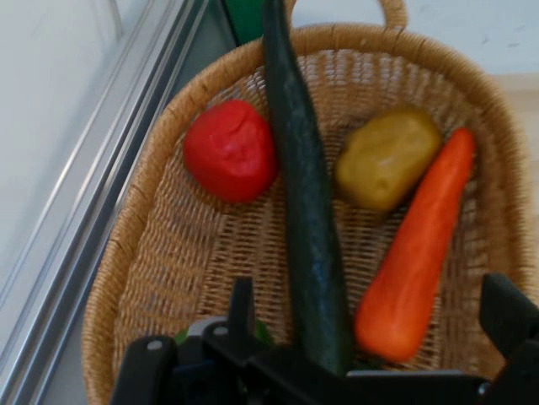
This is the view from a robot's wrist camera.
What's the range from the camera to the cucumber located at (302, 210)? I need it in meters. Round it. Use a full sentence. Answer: The distance from the camera to the cucumber located at (302, 210) is 0.34 meters.
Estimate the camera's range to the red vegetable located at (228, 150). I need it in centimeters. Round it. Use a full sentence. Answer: The camera sees the red vegetable located at (228, 150) at a depth of 37 centimeters.
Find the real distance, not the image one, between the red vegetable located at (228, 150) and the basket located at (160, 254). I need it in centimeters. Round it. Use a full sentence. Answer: The Euclidean distance from the red vegetable located at (228, 150) to the basket located at (160, 254) measures 9 centimeters.
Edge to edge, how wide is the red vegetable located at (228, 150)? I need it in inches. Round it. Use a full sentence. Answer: From the image, the width of the red vegetable located at (228, 150) is estimated at 3 inches.
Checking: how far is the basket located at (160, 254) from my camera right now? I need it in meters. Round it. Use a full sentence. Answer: From the lens, the basket located at (160, 254) is about 0.38 meters away.
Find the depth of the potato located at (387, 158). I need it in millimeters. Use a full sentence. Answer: From the lens, the potato located at (387, 158) is about 349 millimeters away.
